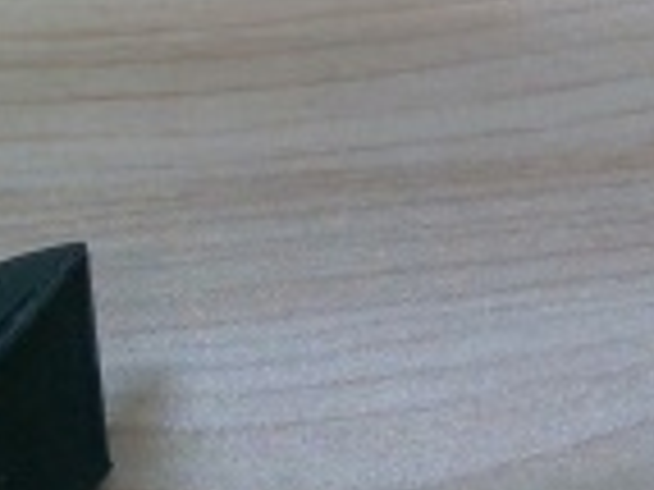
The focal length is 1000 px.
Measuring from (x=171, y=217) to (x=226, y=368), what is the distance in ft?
0.066

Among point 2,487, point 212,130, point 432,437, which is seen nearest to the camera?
point 2,487

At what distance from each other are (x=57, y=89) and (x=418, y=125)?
4.6cm

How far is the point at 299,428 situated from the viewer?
10.4 cm

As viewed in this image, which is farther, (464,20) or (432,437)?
(464,20)

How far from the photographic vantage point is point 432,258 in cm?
11.2

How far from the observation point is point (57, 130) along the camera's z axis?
0.409 ft

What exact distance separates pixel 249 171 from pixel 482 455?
43 millimetres

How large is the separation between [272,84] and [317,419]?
0.044m

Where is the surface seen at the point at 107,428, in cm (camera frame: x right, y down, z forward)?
(-2.3, 1.9, 10.6)

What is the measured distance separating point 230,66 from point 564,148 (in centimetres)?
4.3

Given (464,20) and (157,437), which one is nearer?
(157,437)

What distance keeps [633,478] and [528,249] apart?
0.028 m

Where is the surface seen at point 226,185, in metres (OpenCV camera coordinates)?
(-0.012, -0.007, 0.119)

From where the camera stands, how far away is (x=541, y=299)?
0.356ft

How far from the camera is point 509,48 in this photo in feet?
0.412

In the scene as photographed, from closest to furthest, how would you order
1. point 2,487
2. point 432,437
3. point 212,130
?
point 2,487, point 432,437, point 212,130

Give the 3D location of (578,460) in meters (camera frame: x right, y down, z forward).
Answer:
(0.026, 0.022, 0.100)

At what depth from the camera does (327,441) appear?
4.06 inches

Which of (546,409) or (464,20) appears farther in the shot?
(464,20)

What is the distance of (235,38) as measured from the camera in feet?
0.424

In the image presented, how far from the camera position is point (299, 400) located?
4.15 inches

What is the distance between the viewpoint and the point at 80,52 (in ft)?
0.426
